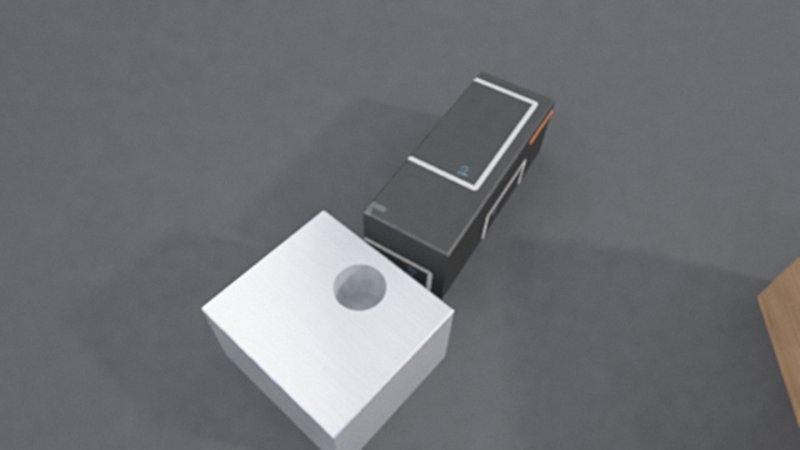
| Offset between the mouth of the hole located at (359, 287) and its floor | 2.1 cm |
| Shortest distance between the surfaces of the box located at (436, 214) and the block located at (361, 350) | 1.2 cm |
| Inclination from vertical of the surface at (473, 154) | 90° |
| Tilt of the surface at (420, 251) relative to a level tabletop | 90° |
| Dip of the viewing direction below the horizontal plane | 54° |
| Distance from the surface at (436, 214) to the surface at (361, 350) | 6.7 cm |
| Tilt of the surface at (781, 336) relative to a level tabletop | 90° |
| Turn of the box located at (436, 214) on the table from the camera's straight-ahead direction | 30° |
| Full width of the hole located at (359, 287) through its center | 2.0 cm |
